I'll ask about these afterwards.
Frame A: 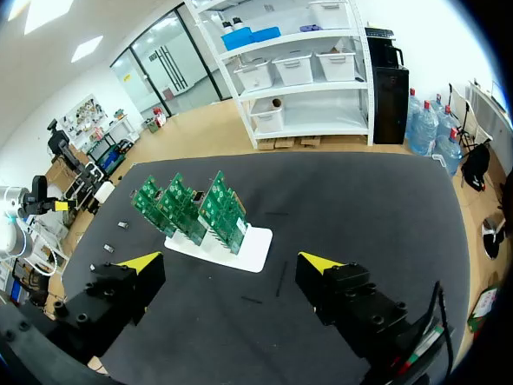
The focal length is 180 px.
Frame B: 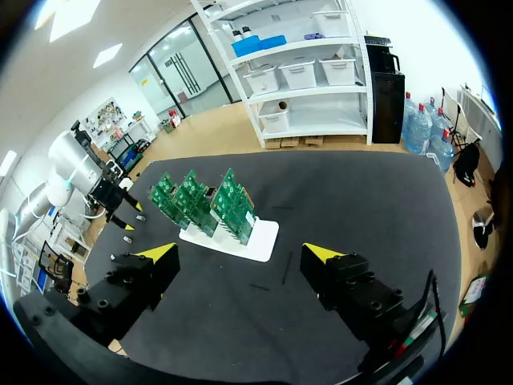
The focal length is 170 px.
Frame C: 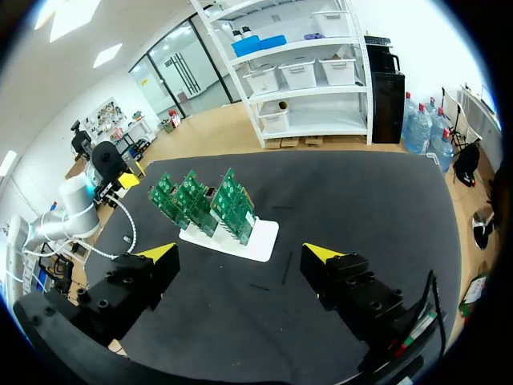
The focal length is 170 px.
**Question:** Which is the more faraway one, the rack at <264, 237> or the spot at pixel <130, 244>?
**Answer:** the spot at pixel <130, 244>

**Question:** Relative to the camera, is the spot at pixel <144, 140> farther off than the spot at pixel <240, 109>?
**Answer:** yes

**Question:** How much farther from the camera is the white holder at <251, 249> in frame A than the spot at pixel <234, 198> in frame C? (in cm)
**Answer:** 6 centimetres

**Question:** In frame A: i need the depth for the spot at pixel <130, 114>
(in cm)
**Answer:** 362 centimetres

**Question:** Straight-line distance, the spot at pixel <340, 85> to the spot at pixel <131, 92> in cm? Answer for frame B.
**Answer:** 488 centimetres

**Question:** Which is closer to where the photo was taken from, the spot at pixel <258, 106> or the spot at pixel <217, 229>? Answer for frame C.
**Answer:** the spot at pixel <217, 229>

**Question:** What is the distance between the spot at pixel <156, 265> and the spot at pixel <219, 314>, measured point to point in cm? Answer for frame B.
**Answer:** 24 centimetres

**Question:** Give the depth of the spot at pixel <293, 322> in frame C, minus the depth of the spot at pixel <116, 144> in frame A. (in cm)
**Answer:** -289 centimetres

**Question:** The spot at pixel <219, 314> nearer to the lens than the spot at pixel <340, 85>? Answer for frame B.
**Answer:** yes

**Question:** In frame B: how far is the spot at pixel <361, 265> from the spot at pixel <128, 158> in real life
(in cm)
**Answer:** 425 centimetres

